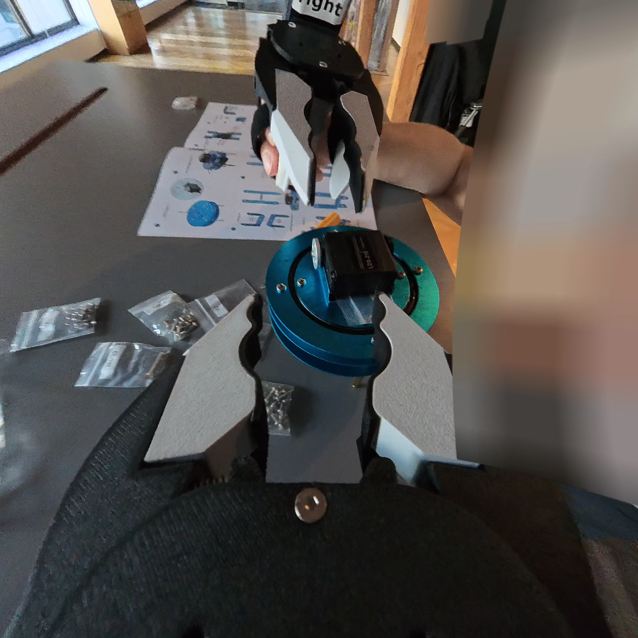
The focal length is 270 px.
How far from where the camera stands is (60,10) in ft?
12.848

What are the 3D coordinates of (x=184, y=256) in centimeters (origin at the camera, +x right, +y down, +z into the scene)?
(-14.8, -6.9, 29.4)

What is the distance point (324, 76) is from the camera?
0.648ft

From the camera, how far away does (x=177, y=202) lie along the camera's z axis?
339 mm

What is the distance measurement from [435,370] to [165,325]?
230 mm

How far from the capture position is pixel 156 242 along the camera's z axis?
0.304m

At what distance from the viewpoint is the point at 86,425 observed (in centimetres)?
19.3

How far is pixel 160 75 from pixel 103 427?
2.601 feet

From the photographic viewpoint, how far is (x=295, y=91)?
0.181m

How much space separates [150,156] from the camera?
409 millimetres

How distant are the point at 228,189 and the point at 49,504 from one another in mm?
349

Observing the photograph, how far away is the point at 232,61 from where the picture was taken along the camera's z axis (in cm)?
444.0

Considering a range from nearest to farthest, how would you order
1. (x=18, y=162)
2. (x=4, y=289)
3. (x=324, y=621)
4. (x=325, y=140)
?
(x=324, y=621)
(x=325, y=140)
(x=4, y=289)
(x=18, y=162)

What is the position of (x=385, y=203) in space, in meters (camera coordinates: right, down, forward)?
(0.094, -0.163, 0.377)

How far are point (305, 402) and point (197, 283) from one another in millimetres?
166

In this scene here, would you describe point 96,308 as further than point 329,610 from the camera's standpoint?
Yes

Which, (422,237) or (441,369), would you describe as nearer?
(441,369)
